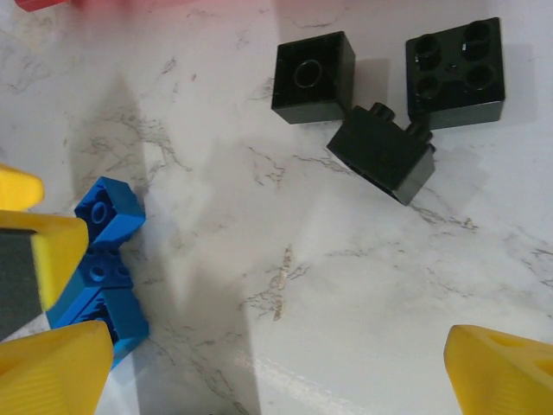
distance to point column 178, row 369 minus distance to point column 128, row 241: -3.5cm
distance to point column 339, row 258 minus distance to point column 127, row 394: -4.7cm
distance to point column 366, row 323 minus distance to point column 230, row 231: -4.0cm
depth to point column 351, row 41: 16.5cm
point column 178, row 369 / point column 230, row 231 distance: 8.1cm
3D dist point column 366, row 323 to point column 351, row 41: 13.2cm
